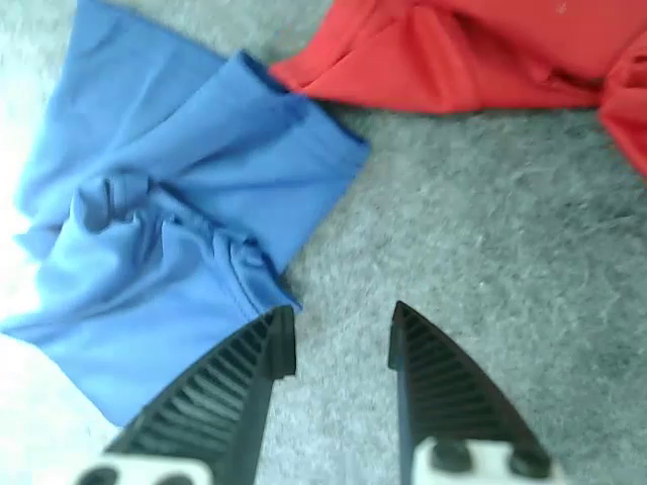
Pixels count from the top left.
**How far is the spot at pixel x=592, y=93 from where the picture was taken (m)?**
0.210

**For the spot at pixel x=254, y=397 and the spot at pixel x=241, y=38, which is farther from the camera?**
spot at pixel x=241, y=38

**Between the spot at pixel x=592, y=93 and the spot at pixel x=241, y=38, what's the distance (m)?**
0.170

**What's the distance from my viewpoint to the spot at pixel x=59, y=124 (m)?**
0.244

**What is the depth value of the spot at pixel x=627, y=165 (m)?**
0.223

**Distance of the spot at pixel x=98, y=343 from the lens (m)?**
0.246

